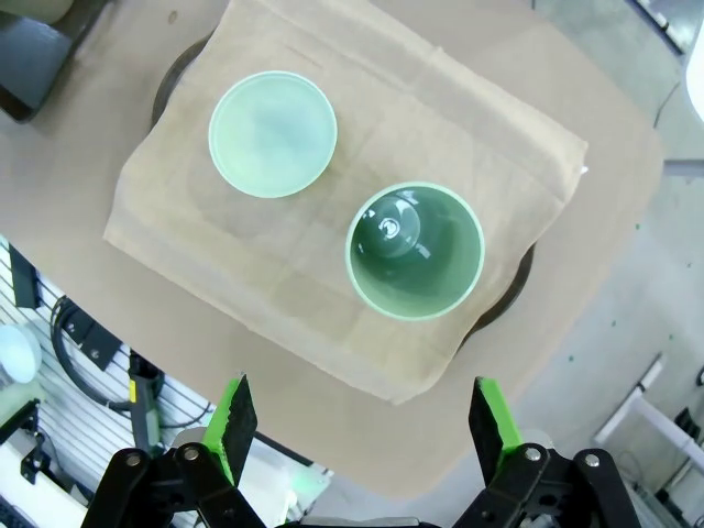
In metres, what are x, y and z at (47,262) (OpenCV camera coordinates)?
(-0.390, -0.015, 0.398)

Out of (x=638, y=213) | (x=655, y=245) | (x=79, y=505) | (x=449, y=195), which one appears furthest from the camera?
(x=655, y=245)

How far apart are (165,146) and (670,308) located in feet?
5.972

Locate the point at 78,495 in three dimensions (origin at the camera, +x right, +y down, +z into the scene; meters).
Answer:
(-0.624, 0.497, 0.639)

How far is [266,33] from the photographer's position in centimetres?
34.1

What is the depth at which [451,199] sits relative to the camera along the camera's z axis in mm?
242

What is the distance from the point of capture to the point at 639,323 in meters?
1.325

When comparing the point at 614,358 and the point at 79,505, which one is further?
the point at 614,358

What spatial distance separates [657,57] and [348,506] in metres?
2.254

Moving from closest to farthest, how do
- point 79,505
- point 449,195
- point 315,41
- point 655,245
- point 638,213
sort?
point 449,195
point 315,41
point 638,213
point 79,505
point 655,245

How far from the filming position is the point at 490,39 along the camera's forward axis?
35.8 cm

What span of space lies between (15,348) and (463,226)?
2.474 feet

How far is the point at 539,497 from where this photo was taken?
8.5 cm

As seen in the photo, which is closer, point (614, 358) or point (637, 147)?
point (637, 147)

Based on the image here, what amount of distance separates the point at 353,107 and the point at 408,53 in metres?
0.080

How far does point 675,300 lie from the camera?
4.305 ft

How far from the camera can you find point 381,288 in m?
0.297

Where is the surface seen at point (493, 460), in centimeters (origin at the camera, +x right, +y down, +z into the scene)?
(4.0, 5.4, 10.3)

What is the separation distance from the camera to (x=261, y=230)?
39.0cm

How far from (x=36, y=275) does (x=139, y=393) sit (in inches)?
11.40

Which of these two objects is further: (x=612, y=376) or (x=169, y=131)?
(x=612, y=376)

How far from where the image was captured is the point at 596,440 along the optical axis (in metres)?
1.433

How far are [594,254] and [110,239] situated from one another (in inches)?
22.06
